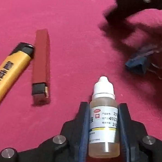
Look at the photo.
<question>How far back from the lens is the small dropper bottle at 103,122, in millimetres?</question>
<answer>I'd estimate 105 mm.</answer>
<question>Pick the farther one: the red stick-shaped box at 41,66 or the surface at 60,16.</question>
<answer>The surface at 60,16 is more distant.</answer>
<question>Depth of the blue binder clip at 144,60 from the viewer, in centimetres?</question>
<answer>Estimated at 14.3 cm.</answer>
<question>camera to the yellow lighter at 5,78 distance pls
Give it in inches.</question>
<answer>The yellow lighter at 5,78 sits about 5.6 in away.</answer>
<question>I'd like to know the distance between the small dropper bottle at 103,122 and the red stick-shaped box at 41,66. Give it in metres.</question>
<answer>Estimated: 0.073 m.</answer>
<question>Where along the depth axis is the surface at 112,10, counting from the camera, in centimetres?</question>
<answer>I'd say 16.5 cm.</answer>
